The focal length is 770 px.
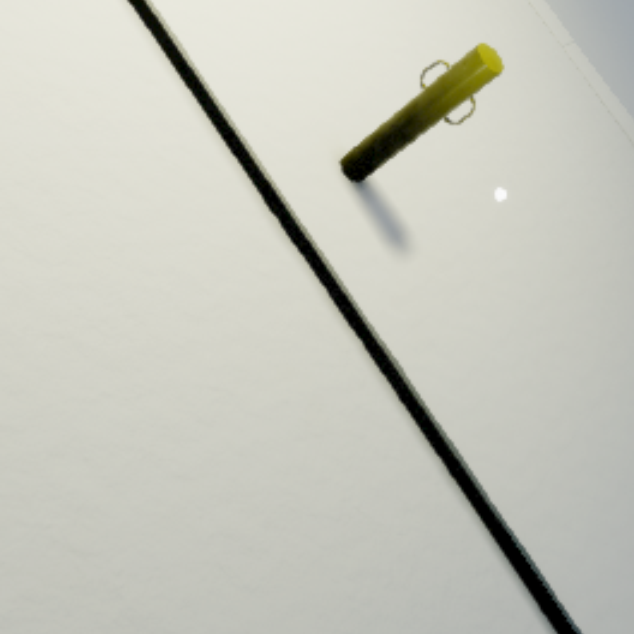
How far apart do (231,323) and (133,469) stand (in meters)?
1.10

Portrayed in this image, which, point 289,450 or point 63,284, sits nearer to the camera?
point 63,284

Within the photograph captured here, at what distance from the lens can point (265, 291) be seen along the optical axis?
15.0ft

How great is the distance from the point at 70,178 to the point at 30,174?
0.23 metres

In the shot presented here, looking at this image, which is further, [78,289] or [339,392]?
[339,392]

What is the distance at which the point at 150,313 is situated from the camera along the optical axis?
3955mm

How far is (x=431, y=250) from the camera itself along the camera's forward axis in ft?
18.2

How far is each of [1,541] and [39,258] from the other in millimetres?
1400

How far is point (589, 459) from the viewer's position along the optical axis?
5707 millimetres

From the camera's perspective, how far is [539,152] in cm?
722

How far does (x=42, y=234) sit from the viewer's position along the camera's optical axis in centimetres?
371

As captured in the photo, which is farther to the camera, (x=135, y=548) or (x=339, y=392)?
(x=339, y=392)

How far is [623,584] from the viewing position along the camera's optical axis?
17.5ft

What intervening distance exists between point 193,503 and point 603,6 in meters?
9.52

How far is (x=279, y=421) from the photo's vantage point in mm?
4237

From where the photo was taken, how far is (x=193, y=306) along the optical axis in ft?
13.7

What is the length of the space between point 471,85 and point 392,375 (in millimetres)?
1748

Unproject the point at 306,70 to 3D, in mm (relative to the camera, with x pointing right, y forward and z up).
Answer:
(-119, 5509, 1738)

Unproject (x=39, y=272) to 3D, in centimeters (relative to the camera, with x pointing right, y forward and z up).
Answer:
(-138, 362, 22)

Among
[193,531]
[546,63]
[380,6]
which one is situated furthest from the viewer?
[546,63]

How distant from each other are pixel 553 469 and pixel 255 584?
8.03ft

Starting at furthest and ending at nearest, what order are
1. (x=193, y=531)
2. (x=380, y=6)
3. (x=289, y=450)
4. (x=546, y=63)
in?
(x=546, y=63), (x=380, y=6), (x=289, y=450), (x=193, y=531)

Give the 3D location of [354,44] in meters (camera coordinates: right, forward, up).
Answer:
(0.23, 6.05, 2.09)
